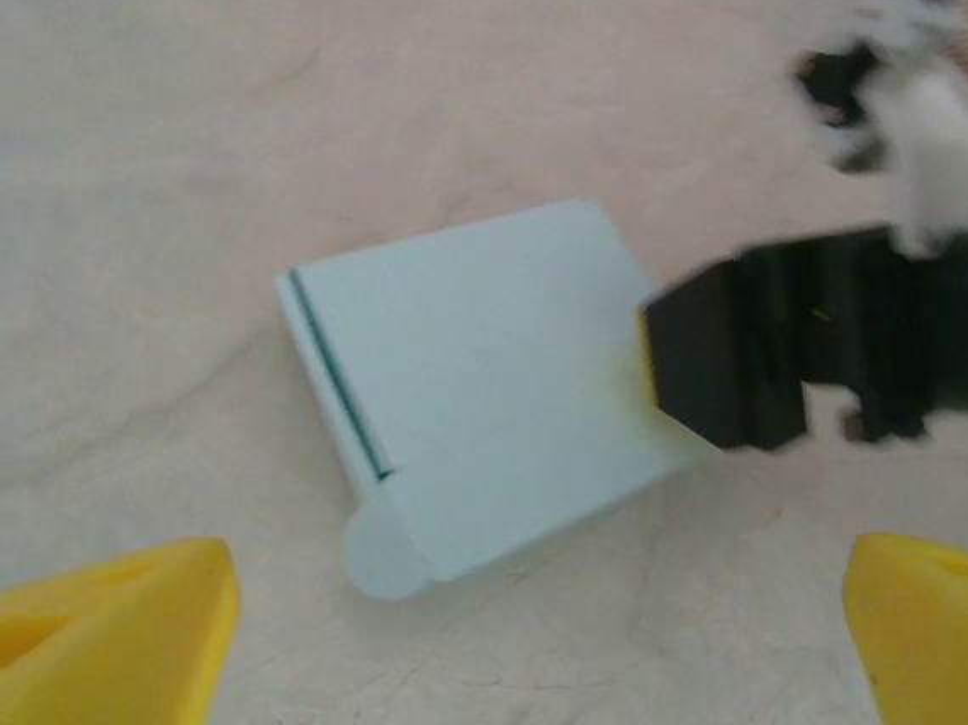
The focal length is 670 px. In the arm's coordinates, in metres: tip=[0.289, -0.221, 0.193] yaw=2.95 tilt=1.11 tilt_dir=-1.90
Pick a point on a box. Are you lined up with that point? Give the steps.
Box: pixel (476, 403)
Going straight down, the gripper lands at: (400, 713)
Error right in the image ≈ 0.011 m
Error up in the image ≈ 0.092 m
Image right, in the arm's axes = (cos(yaw), sin(yaw)) = (cos(2.95), sin(2.95)) = (-0.982, 0.190)
Image up, in the arm's axes = (-sin(yaw), cos(yaw)) = (-0.190, -0.982)
Move = error right · image right + error up · image up = 0.011 · (-0.982, 0.190) + 0.092 · (-0.190, -0.982) = (-0.028, -0.088) m
Goal = tip + move = (0.289, -0.221) + (-0.028, -0.088) = (0.261, -0.309) m
Distance to move = √((-0.028)² + (-0.088)²) = 0.092 m
Lined up (within 0.02 m)? 0.092 ≥ 0.02, so no
